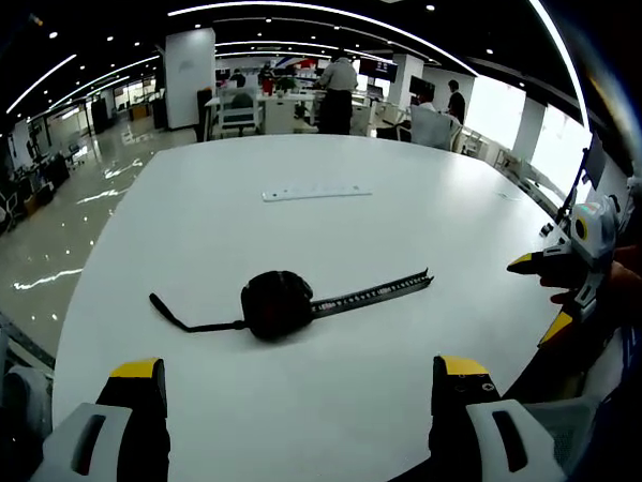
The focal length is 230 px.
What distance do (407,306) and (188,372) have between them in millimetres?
332

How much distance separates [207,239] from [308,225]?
0.202 meters

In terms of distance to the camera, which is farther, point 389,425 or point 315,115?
point 315,115

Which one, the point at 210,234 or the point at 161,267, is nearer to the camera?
the point at 161,267

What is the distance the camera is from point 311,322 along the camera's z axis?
298mm

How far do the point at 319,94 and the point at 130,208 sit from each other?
10.270ft

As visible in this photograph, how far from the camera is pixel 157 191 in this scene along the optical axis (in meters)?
0.515

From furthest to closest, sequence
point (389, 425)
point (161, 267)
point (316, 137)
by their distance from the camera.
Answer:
point (316, 137)
point (161, 267)
point (389, 425)

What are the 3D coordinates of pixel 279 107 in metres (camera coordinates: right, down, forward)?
(-0.608, -2.034, 2.996)

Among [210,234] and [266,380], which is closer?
[266,380]

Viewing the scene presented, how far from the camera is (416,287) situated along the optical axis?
1.174ft

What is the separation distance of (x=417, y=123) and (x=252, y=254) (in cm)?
164.8

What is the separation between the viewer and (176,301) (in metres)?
0.287

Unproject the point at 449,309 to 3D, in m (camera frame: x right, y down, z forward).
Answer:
(0.224, 0.115, 0.336)

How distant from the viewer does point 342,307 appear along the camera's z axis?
1.037 feet

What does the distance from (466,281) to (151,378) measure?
494mm

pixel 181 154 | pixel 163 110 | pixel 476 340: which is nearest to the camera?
pixel 476 340

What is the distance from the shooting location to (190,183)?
550mm

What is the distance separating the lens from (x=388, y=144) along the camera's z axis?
1.045 m

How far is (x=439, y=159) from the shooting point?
1031 mm

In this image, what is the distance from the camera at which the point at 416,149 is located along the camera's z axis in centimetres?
107.6

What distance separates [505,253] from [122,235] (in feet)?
3.209

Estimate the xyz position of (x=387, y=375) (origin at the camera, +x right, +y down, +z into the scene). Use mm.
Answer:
(88, 171, 247)
